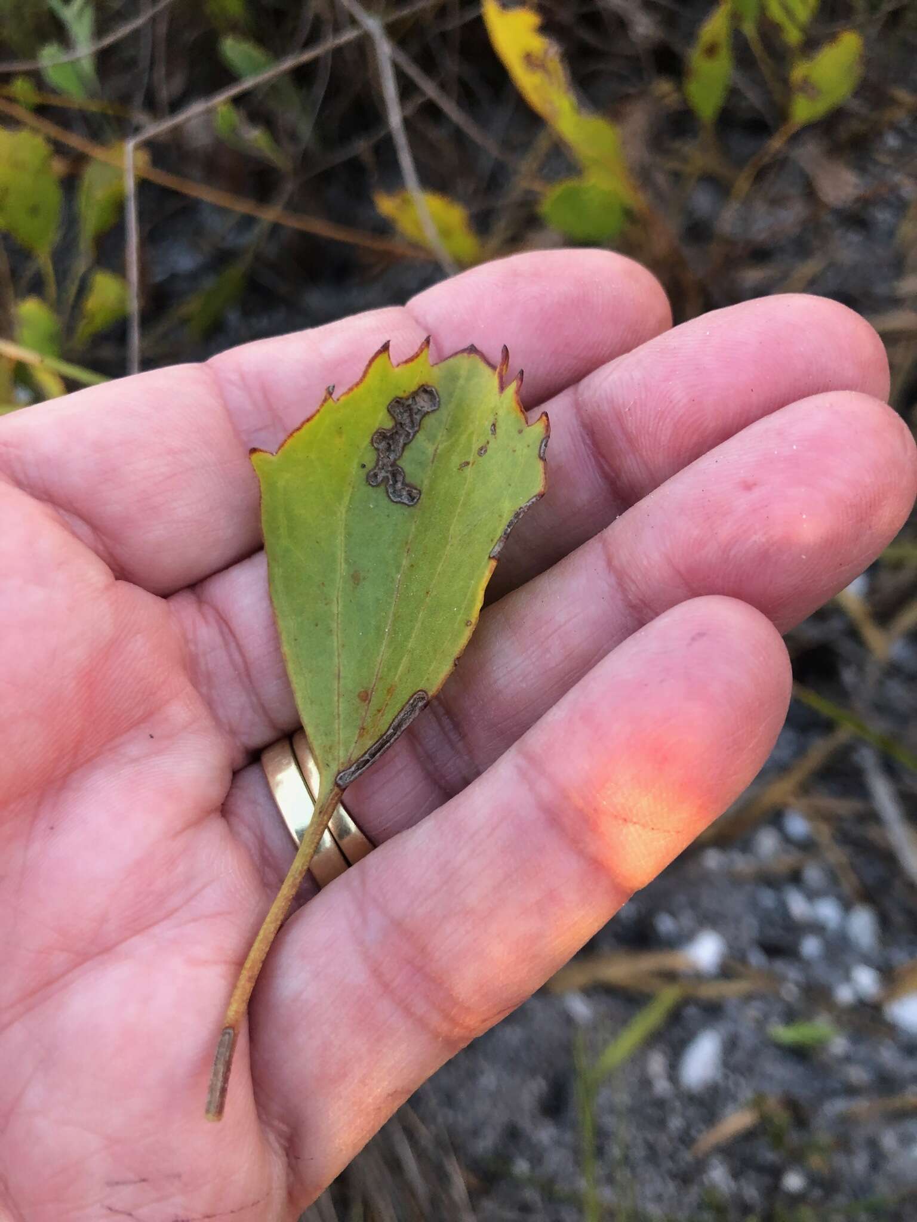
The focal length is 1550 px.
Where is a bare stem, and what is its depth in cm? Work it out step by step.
Pixel: (261, 954)
Edge pixels: (207, 1116), (334, 788)
Size in the image = sqrt((334 - 207)^2 + (1116 - 788)^2) = 352 px
True size: about 3.8 cm
Depth = focal length * true size / size in the image = 1550 * 3.8 / 352 = 16.7 cm
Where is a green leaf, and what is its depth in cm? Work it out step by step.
Pixel: (384, 568)
Edge pixels: (213, 1118), (457, 354)
Size in the image = sqrt((457 - 213)^2 + (1118 - 354)^2) = 802 px
True size: about 9.4 cm
Depth = focal length * true size / size in the image = 1550 * 9.4 / 802 = 18.2 cm
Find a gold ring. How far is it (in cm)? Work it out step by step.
Pixel: (301, 807)
Edge pixels: (273, 743), (345, 869)
Size in the image = sqrt((345 - 273)^2 + (869 - 743)^2) = 145 px
True size: about 1.7 cm
Depth = focal length * true size / size in the image = 1550 * 1.7 / 145 = 18.2 cm
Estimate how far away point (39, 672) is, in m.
0.171
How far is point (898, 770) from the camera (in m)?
0.225
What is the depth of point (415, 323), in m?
0.200
